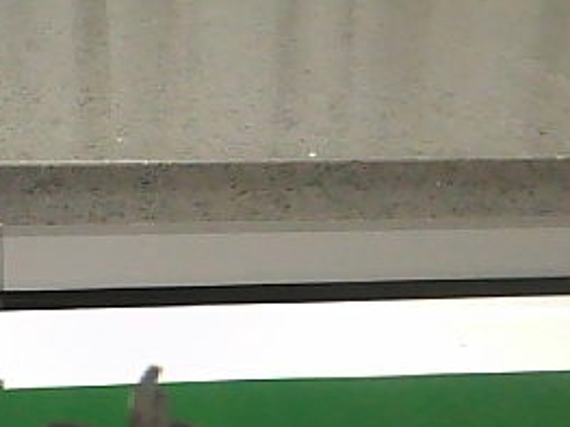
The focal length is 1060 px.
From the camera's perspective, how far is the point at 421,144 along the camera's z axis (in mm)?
642

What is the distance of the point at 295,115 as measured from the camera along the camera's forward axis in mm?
673

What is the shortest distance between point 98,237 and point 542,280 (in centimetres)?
27.4

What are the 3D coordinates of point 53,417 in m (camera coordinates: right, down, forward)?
(-0.091, 0.081, 0.410)

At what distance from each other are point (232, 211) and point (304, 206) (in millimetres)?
41

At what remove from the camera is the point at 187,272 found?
2.042 feet

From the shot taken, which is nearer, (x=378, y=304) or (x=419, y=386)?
(x=419, y=386)

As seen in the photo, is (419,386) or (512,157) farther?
(512,157)

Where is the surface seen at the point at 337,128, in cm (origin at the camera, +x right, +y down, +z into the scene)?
(3.1, -5.1, 65.5)

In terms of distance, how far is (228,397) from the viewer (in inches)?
17.18

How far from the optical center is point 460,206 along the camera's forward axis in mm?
635

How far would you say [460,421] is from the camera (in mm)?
437

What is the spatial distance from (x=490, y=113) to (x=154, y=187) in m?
0.231

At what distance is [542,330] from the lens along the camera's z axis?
642 mm

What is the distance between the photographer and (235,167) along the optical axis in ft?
1.944

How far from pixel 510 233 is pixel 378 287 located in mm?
82

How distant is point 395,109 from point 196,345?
0.685ft

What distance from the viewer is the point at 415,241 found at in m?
0.643

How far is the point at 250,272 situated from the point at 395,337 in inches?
3.56

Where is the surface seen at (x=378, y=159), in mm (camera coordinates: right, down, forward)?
(51, -30, 614)
